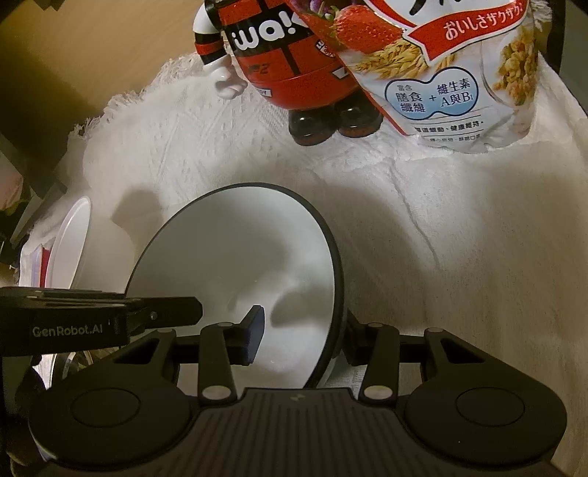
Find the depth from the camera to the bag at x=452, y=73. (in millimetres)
116 millimetres.
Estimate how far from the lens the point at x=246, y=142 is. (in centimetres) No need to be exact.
27 centimetres.
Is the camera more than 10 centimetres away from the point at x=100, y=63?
Yep.
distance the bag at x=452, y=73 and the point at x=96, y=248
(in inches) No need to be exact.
13 inches.
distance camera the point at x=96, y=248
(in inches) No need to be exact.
9 inches.
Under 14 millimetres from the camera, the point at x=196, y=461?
Nope.
